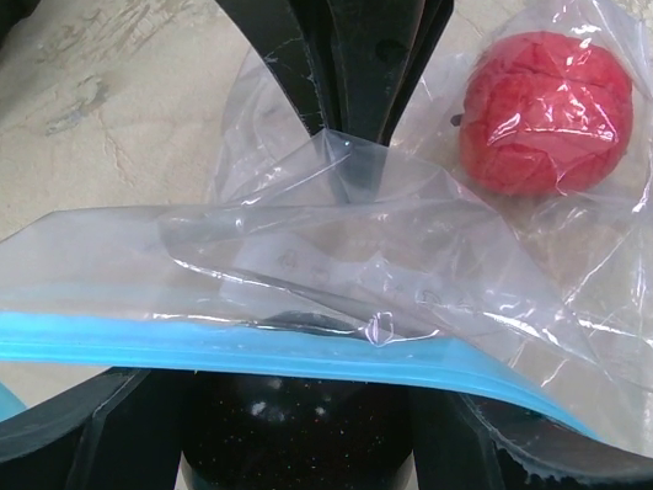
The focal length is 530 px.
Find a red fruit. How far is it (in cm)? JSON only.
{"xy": [549, 113], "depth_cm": 19.1}
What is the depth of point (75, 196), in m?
0.269
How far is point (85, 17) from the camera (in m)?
0.336
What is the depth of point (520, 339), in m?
0.206
